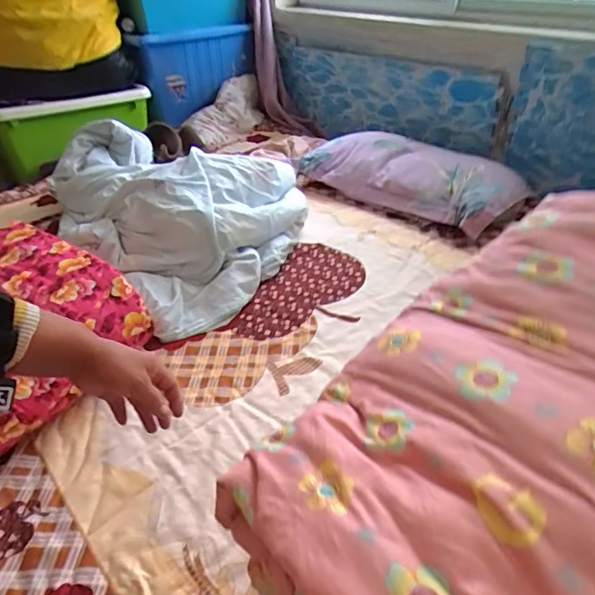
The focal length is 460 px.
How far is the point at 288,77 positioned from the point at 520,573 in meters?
2.036

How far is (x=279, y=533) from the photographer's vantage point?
1.334 feet

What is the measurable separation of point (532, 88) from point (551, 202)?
3.961 feet

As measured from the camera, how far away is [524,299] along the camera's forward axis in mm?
531

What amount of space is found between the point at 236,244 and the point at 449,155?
2.767ft

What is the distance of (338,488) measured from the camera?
0.420 metres

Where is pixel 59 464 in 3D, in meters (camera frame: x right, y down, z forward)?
(-0.405, 0.285, 0.790)

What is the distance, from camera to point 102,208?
4.249 ft

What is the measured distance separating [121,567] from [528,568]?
0.554m

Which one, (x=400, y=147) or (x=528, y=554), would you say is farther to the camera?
(x=400, y=147)

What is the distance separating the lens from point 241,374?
0.937 m

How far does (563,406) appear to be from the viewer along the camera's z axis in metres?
0.408

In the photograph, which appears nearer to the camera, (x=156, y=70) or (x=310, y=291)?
(x=310, y=291)

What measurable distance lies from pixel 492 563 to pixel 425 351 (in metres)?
0.212

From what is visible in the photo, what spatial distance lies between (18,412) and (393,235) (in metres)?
1.033

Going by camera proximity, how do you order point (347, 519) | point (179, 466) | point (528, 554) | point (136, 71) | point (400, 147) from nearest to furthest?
point (528, 554) → point (347, 519) → point (179, 466) → point (400, 147) → point (136, 71)

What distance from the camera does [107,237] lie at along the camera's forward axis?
1.145 m

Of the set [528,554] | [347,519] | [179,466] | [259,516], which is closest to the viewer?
[528,554]

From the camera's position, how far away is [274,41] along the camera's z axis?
1.929 m

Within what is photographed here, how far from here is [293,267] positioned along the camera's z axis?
1.219 meters

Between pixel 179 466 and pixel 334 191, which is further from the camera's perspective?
pixel 334 191

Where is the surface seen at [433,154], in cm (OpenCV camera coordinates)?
(45.3, -47.7, 154.5)

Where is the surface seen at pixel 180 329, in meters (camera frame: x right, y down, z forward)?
(-0.259, 0.071, 1.026)
